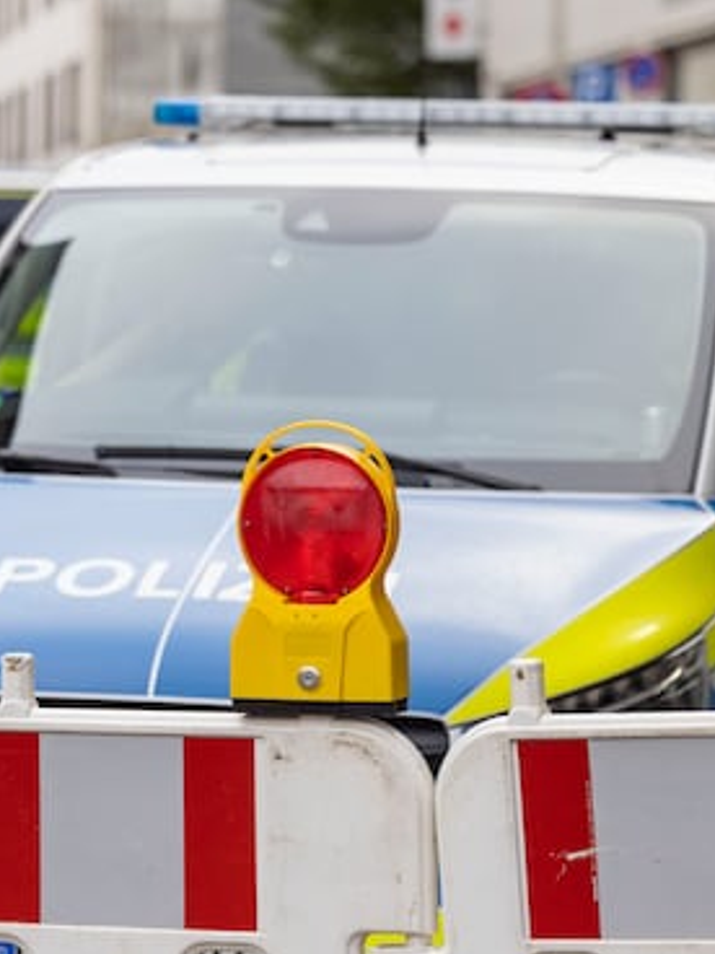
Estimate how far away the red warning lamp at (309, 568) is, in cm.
431.2
